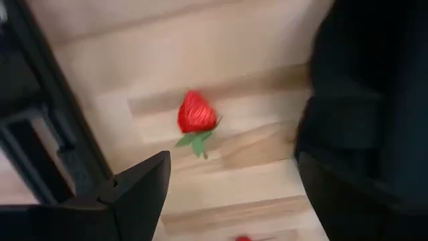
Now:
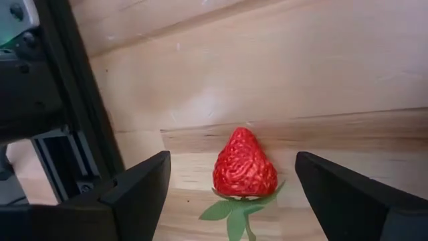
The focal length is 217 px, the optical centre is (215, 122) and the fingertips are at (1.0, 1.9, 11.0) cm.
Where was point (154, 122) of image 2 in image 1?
[121, 95]
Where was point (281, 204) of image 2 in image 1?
[218, 136]
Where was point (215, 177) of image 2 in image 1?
[180, 123]
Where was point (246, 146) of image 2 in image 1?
[196, 101]
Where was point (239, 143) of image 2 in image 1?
[192, 99]
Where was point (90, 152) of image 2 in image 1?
[68, 126]
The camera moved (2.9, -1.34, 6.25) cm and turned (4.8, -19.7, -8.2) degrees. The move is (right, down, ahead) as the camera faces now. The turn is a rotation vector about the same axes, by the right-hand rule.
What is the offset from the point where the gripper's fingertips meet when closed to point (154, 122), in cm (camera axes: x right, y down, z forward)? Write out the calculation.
In image 1: (121, 95)
Lens distortion: small
Without the rotation = (121, 95) rotated by (-4.8, 19.7, 8.2) degrees = (204, 108)
Parallax in x = 204 - 154 = 50 px
Pixels from centre = 204 - 215 = -11 px
Depth = (focal length · move right - pixels from centre · move ahead) / parallax = (217 · 2.9 - (-11) · 6.25) / 50 = (629.3 - (-68.75)) / 50 = 698.05 / 50 = 14.0 cm
Right of the camera = (x - centre x) · depth / focal length = (154 - 215) · 14.0 / 217 = -3.9 cm
Down from the camera = (y - centre y) · depth / focal length = (122 - 122) · 14.0 / 217 = 0.0 cm
From the fingertips = (right, down, depth) - fingertips = (-3.9, 0.0, 14.0) - (1.0, 1.9, 11.0) = (-4.9, -1.9, 3.0) cm
If I closed now, would that point be between the fingertips? no
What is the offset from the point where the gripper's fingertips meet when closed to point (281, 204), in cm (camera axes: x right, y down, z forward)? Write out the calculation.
In image 1: (218, 136)
Lens distortion: small
Without the rotation = (218, 136) rotated by (-4.8, 19.7, 8.2) degrees = (293, 162)
Parallax in y = 162 - 204 = -42 px
Pixels from centre = 162 - 122 = 40 px
Depth = (focal length · move down - pixels from centre · move ahead) / parallax = (217 · (-1.34) - 40 · 6.25) / (-42) = (-290.78 - 250) / (-42) = -540.78 / (-42) = 12.9 cm
Right of the camera = (x - centre x) · depth / focal length = (281 - 215) · 12.9 / 217 = 3.9 cm
Down from the camera = (y - centre y) · depth / focal length = (204 - 122) · 12.9 / 217 = 4.9 cm
From the fingertips = (right, down, depth) - fingertips = (3.9, 4.9, 12.9) - (1.0, 1.9, 11.0) = (2.9, 3.0, 1.9) cm
If I closed now, would that point be between the fingertips? no
